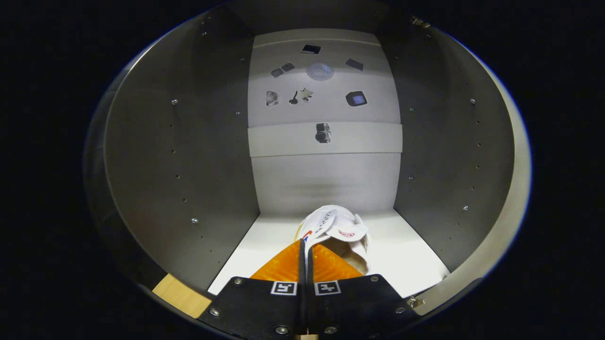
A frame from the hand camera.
How far back from the lens is pixel (203, 236)? (in centimeters) Answer: 15.3 cm
How far is the cabinet floor located at (406, 257) from where the picture was taken? (in centimeters) Answer: 17.3 cm
Need depth of the open shoe cabinet located at (179, 155) from the camera. (in centimeters) Answer: 12.6 cm
Based on this photo, what's the distance between pixel (203, 236) and the cabinet floor located at (406, 257)? (in centimeters) Answer: 29.7 cm
What's the z-distance of pixel (247, 134) from the camera? (in centimeters) Answer: 30.0 cm
